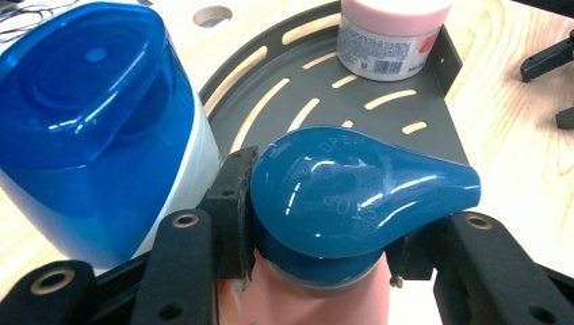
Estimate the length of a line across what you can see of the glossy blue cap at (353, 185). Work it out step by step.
Physical size ≈ 3.7 cm
Edges: (321, 127), (386, 244)
Size in pixels = sqrt((386 - 321)^2 + (244 - 127)^2) = 134 px
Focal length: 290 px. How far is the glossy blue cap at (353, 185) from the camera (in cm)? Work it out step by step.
Distance = focal length * physical size / size in pixels = 290 * 3.7 / 134 = 8.0 cm
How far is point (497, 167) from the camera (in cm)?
23.2
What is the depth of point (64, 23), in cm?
6.6
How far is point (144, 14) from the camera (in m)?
0.068
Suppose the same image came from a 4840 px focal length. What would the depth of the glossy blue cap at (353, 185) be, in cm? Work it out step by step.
Distance = focal length * physical size / size in pixels = 4840 * 3.7 / 134 = 133.6 cm
